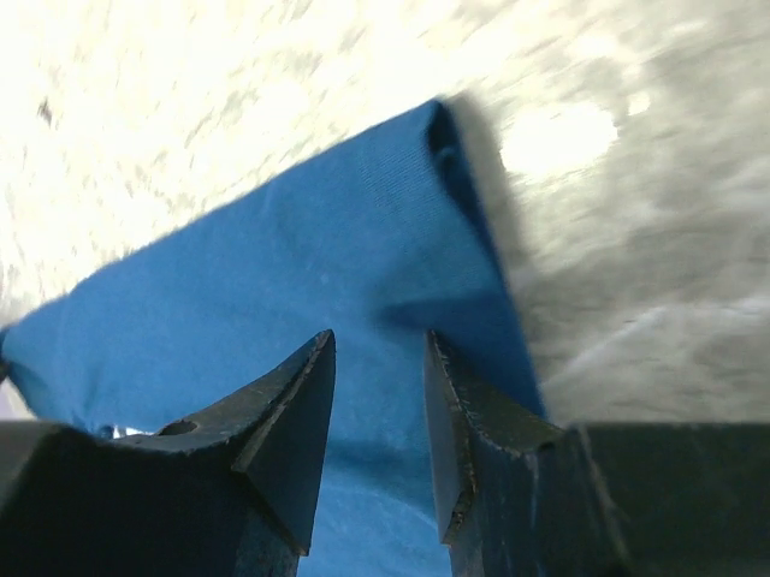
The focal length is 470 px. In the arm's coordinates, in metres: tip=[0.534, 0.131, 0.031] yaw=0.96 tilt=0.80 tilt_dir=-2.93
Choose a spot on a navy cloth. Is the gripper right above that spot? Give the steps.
Navy cloth: at (365, 243)
Going straight down, the gripper lands at: (396, 333)
Gap right in the image ≈ -0.010 m
Gap up in the image ≈ 0.030 m
Image right, in the arm's axes = (cos(yaw), sin(yaw)) = (cos(0.96), sin(0.96)) = (0.574, 0.819)
Image up, in the arm's axes = (-sin(yaw), cos(yaw)) = (-0.819, 0.574)
Move = gap right · image right + gap up · image up = -0.010 · (0.574, 0.819) + 0.030 · (-0.819, 0.574) = (-0.030, 0.009) m
New position = tip + move = (0.534, 0.131) + (-0.030, 0.009) = (0.504, 0.140) m
Length of the move = √((-0.030)² + 0.009²) = 0.031 m
Lined up (within 0.02 m)? 0.031 ≥ 0.02, so no
